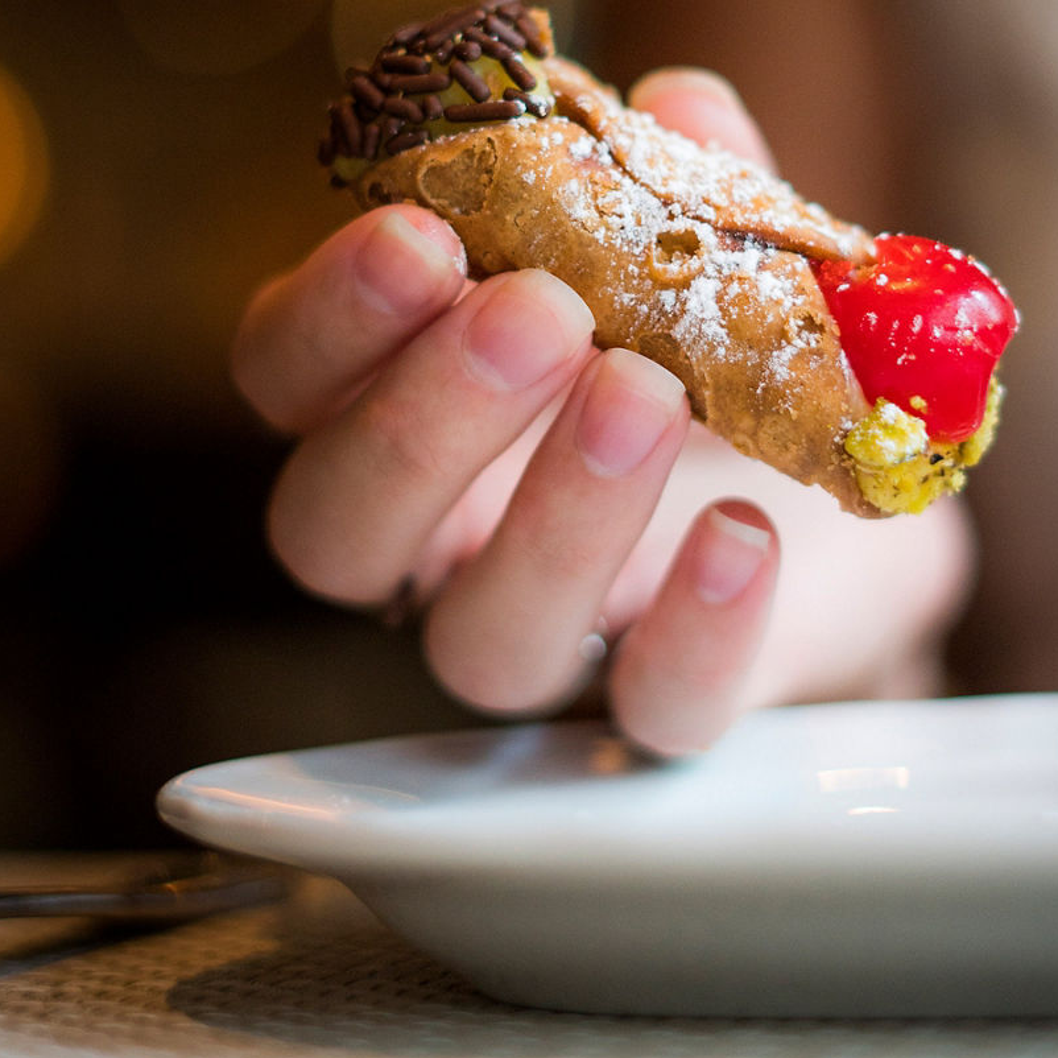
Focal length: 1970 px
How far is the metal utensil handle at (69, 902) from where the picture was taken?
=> 21.4 cm from the camera.
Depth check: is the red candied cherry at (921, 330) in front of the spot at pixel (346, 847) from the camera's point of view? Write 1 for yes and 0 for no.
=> 0
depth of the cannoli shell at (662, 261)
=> About 22.7 cm.
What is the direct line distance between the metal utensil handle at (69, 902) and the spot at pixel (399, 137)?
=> roughly 9.3 cm
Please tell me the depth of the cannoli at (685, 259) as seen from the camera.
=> The depth is 22.7 cm.
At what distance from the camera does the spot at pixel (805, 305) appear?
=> That's 22.5 cm.
